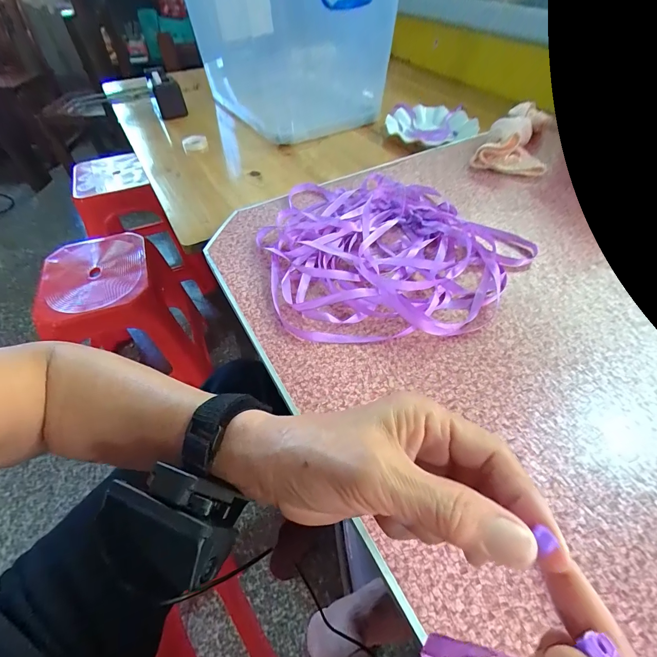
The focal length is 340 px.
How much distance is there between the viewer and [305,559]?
83.2 cm

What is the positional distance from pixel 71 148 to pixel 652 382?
257.6 cm

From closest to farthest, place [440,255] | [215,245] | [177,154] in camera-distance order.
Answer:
[440,255] < [215,245] < [177,154]

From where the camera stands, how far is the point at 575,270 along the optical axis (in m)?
0.388

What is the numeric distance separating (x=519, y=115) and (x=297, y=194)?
1.261 feet

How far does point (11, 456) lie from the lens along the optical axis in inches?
9.25

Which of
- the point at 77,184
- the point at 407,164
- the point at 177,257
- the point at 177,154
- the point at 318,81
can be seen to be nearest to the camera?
the point at 407,164

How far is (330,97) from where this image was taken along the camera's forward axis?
41.26 inches

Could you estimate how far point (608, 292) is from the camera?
36.6cm

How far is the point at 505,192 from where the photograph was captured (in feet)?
1.622

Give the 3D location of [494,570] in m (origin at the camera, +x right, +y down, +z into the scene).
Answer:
(0.106, 0.154, 0.216)

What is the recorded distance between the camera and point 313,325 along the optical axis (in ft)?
1.140

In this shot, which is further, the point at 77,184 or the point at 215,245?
the point at 77,184

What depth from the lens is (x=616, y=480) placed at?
0.247 meters

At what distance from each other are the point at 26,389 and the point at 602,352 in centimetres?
47.0

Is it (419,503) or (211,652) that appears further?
(211,652)

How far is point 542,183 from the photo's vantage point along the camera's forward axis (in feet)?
1.670

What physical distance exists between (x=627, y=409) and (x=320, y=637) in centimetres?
51.6

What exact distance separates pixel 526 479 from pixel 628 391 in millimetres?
227

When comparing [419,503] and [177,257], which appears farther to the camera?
[177,257]

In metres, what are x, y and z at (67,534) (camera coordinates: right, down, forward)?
(-0.292, 0.231, 0.378)

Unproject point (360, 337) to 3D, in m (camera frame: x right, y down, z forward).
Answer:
(0.032, 0.009, 0.335)

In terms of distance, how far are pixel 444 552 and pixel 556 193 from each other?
50.5cm
